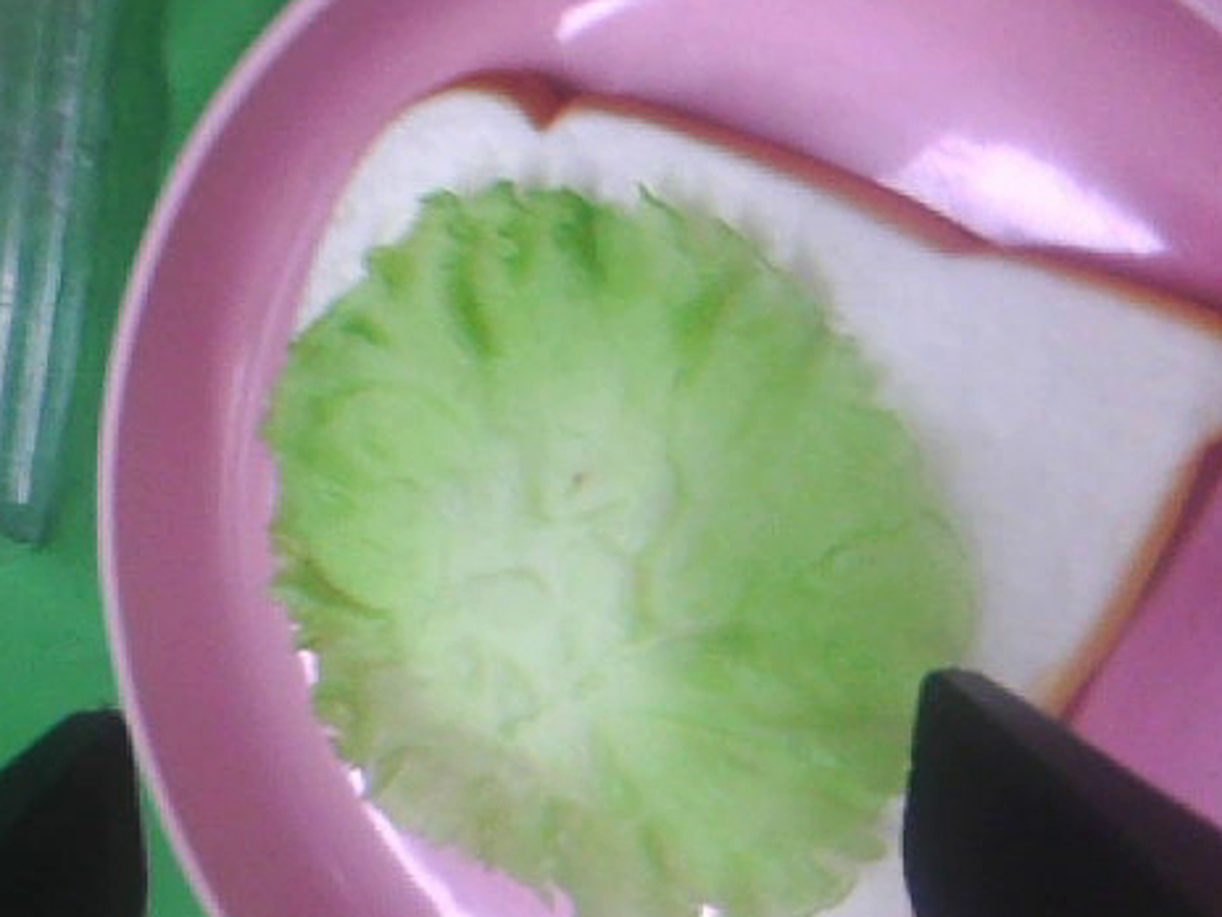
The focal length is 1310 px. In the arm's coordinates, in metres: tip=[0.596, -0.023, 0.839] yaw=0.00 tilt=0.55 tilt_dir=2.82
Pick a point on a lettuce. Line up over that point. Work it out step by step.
Lettuce: pixel (622, 578)
Spot straight below the gripper: (743, 590)
Error right in the picture: about -0.018 m
Error up in the picture: about -0.001 m
Picture right, in the arm's axes = (cos(yaw), sin(yaw)) = (cos(0.00), sin(0.00)) = (1.000, 0.000)
Picture up, in the arm's axes = (-sin(yaw), cos(yaw)) = (0.000, 1.000)
Move = error right * picture right + error up * picture up = -0.018 * (1.000, 0.000) + (-0.001) * (0.000, 1.000) = (-0.018, -0.001) m
Goal = tip + move = (0.596, -0.023) + (-0.018, -0.001) = (0.578, -0.024) m
Distance to move = sqrt((-0.018)^2 + (-0.001)^2) = 0.018 m
Lined up before moving (within 0.02 m)? 0.018 < 0.02, so yes
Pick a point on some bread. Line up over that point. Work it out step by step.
Bread: pixel (1062, 393)
Spot straight below the gripper: (743, 590)
Error right in the picture: about 0.037 m
Error up in the picture: about 0.030 m
Picture right, in the arm's axes = (cos(yaw), sin(yaw)) = (cos(0.00), sin(0.00)) = (1.000, 0.000)
Picture up, in the arm's axes = (-sin(yaw), cos(yaw)) = (0.000, 1.000)
Move = error right * picture right + error up * picture up = 0.037 * (1.000, 0.000) + 0.030 * (0.000, 1.000) = (0.037, 0.030) m
Goal = tip + move = (0.596, -0.023) + (0.037, 0.030) = (0.633, 0.007) m
Distance to move = sqrt(0.037^2 + 0.030^2) = 0.048 m
Lined up before moving (within 0.02 m)? 0.048 >= 0.02, so no
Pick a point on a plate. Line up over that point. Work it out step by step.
Plate: pixel (946, 30)
Spot straight below the gripper: (743, 590)
Error right in the picture: about 0.017 m
Error up in the picture: about 0.075 m
Picture right, in the arm's axes = (cos(yaw), sin(yaw)) = (cos(0.00), sin(0.00)) = (1.000, 0.000)
Picture up, in the arm's axes = (-sin(yaw), cos(yaw)) = (0.000, 1.000)
Move = error right * picture right + error up * picture up = 0.017 * (1.000, 0.000) + 0.075 * (0.000, 1.000) = (0.017, 0.075) m
Goal = tip + move = (0.596, -0.023) + (0.017, 0.075) = (0.613, 0.052) m
Distance to move = sqrt(0.017^2 + 0.075^2) = 0.077 m
Lined up before moving (within 0.02 m)? 0.077 >= 0.02, so no
